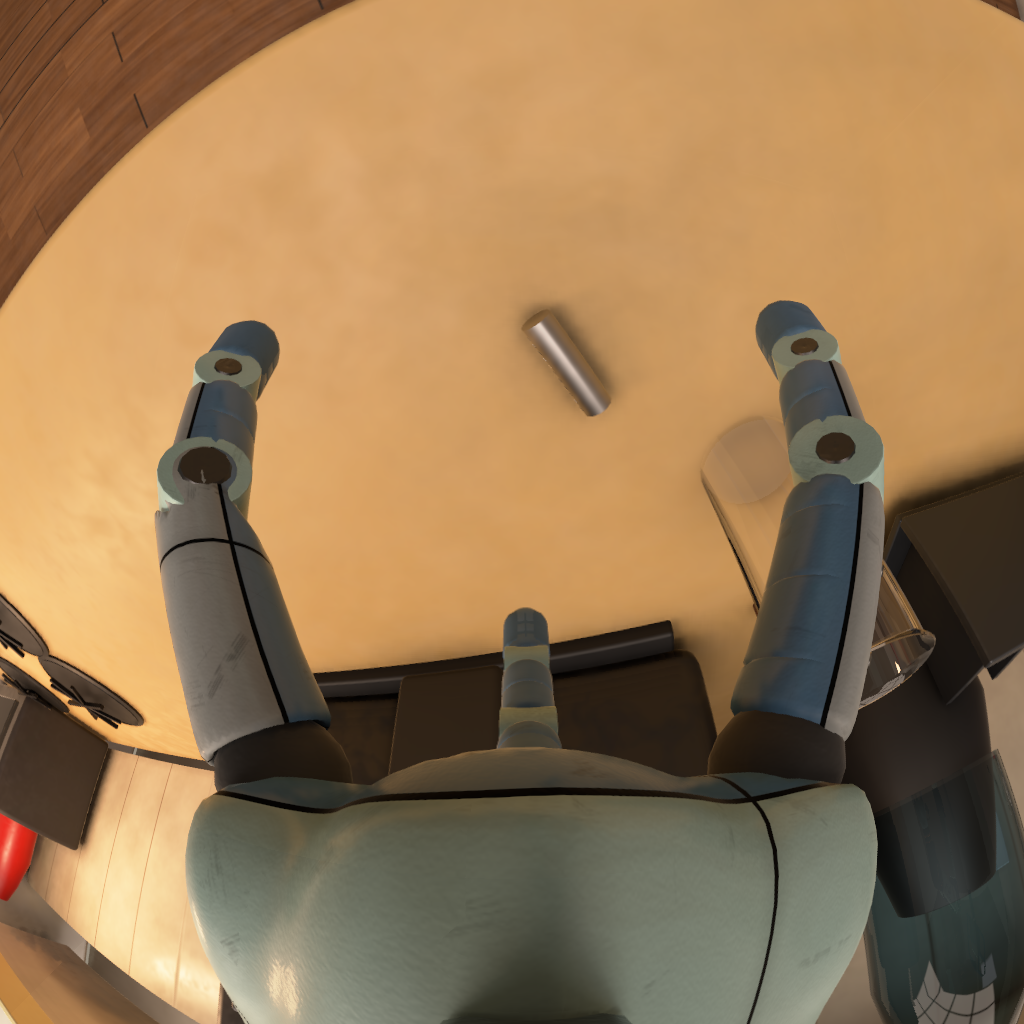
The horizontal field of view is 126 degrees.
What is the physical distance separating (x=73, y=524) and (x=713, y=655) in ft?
2.077

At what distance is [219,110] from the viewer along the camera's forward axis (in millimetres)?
126

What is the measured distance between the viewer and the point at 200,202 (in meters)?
0.155

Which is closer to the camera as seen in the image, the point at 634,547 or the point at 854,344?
the point at 854,344

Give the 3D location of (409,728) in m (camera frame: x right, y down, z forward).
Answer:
(-0.088, 0.185, 0.364)

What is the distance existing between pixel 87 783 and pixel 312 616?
1.238m

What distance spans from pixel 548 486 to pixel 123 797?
1367mm

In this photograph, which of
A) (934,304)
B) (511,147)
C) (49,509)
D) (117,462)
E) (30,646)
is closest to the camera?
(511,147)

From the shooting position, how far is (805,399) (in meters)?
0.075

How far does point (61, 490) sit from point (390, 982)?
0.465m

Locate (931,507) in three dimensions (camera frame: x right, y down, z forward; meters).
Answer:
(0.328, -0.004, 0.261)

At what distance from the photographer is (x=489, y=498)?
28.3 centimetres

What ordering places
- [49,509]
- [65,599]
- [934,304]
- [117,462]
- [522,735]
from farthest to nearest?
[65,599] → [49,509] → [117,462] → [934,304] → [522,735]

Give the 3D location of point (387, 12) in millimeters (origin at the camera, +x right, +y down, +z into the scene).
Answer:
(-51, -205, 107)

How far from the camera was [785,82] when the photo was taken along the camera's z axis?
4.67 inches

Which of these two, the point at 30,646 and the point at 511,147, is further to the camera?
the point at 30,646

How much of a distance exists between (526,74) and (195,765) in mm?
2805

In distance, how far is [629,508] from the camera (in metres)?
0.288

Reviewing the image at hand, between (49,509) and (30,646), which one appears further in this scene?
(30,646)

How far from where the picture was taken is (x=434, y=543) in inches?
12.15

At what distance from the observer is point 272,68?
117mm

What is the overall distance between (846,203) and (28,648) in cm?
119.8

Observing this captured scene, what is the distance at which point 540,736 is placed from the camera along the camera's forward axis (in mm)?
121
